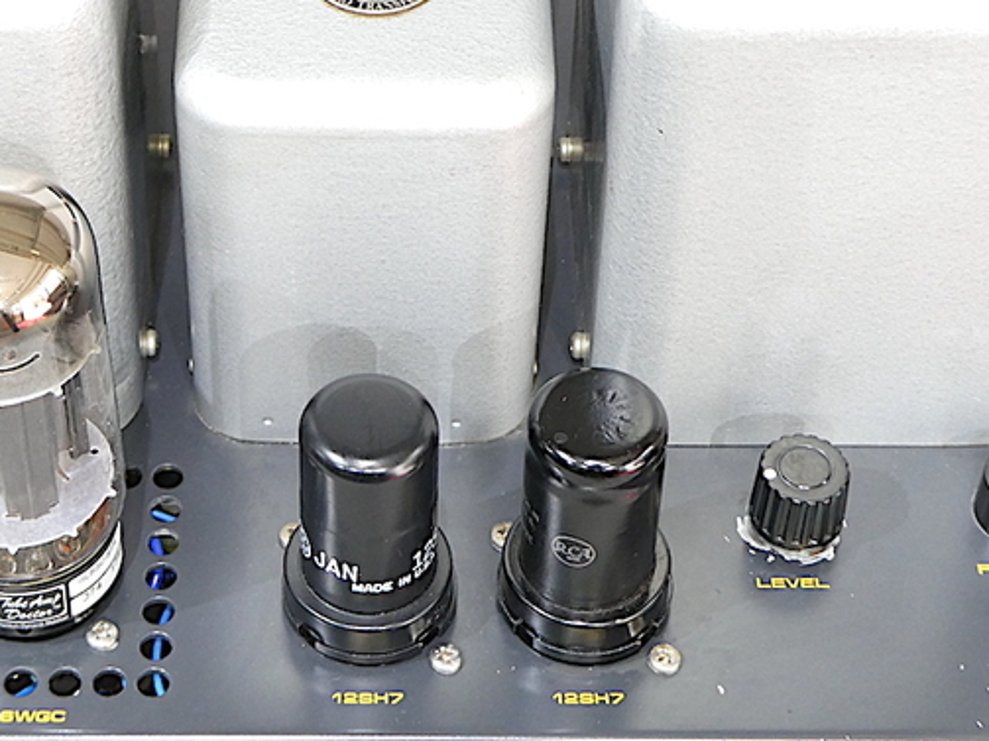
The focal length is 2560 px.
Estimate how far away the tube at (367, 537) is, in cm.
45.7
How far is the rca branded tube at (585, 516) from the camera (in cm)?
45.6
